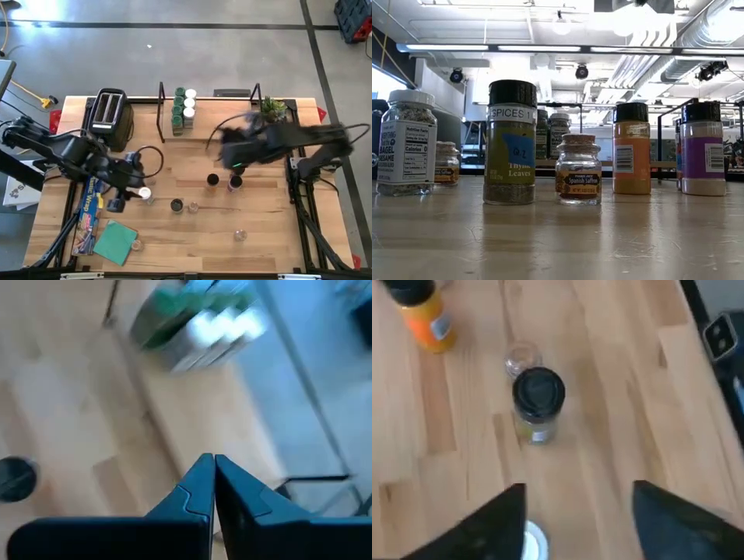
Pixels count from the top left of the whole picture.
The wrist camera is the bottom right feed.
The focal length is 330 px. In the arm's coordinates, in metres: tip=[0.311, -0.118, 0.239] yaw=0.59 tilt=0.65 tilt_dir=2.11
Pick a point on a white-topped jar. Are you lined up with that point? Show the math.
White-topped jar: pixel (535, 546)
Spot straight below the gripper: (549, 524)
Error right in the picture ~ -0.014 m
Error up in the picture ~ -0.022 m
Picture right, in the arm's axes = (cos(yaw), sin(yaw)) = (cos(0.59), sin(0.59)) = (0.831, 0.556)
Picture up, in the arm's axes = (-sin(yaw), cos(yaw)) = (-0.556, 0.831)
Move = error right * picture right + error up * picture up = -0.014 * (0.831, 0.556) + (-0.022) * (-0.556, 0.831) = (0.001, -0.026) m
Target = tip + move = (0.311, -0.118) + (0.001, -0.026) = (0.312, -0.144) m
Length of the move = sqrt(0.001**2 + (-0.026)**2) = 0.026 m
Lined up (within 0.02 m)? 0.026 >= 0.02, so no
